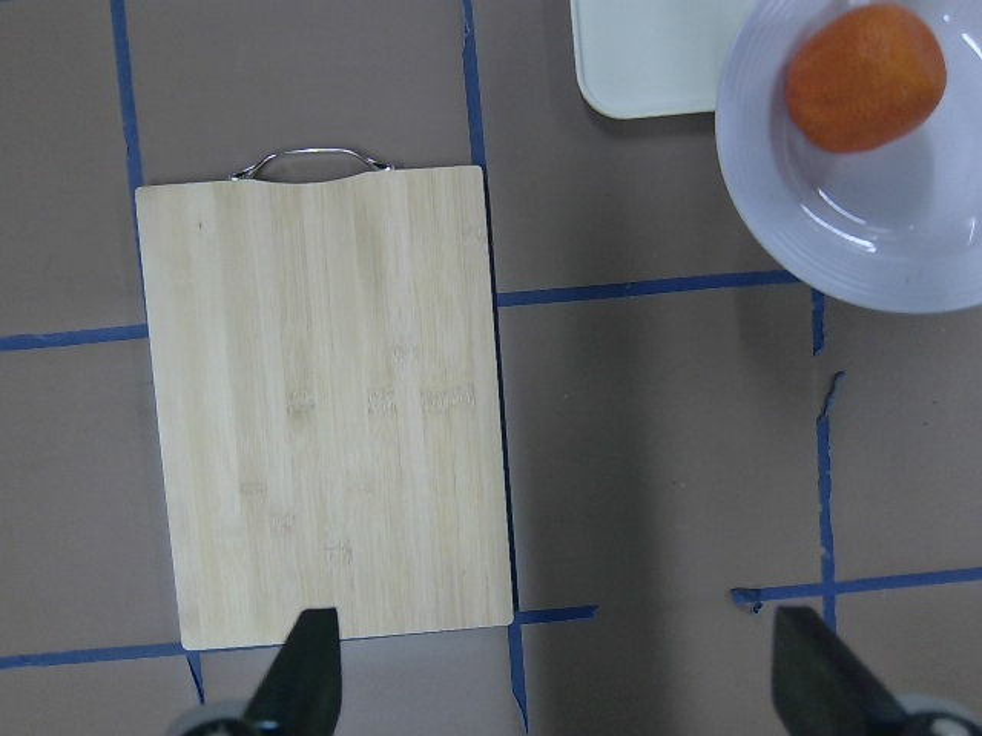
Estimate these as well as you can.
[request] Quick one: fingertip distance to the round plate @ <878, 229>? Use a full sentence.
[reply] The distance separating the round plate @ <878, 229> from the fingertips is 40.3 cm.
[request] Going 19 cm along the direction the fingers point: short of the bamboo cutting board @ <318, 313> still? Answer yes or no.
[reply] Yes.
[request] In image terms, is the orange @ <867, 77> left of the end effector? Answer yes or no.
[reply] No.
[request] My hand camera: how far up or down to the orange @ <867, 77> from my aim? Use a full sentence.
[reply] On the wrist cam picture, the orange @ <867, 77> is away from where the fingers aim, vertically, by 19.0 cm up.
[request] how much further does the gripper need to advance to be level with the orange @ <867, 77>
Use a full sentence.
[reply] Measured along the approach axis, the fingertips are short of the orange @ <867, 77> by 23.5 cm.
[request] Distance and direction, both horizontal and vertical, from the gripper's aim to the bamboo cutting board @ <318, 313>? Use a full sentence.
[reply] Pointing the fingers straight at the bamboo cutting board @ <318, 313> calls for a shift of 13.8 cm to the left and 6.1 cm up.
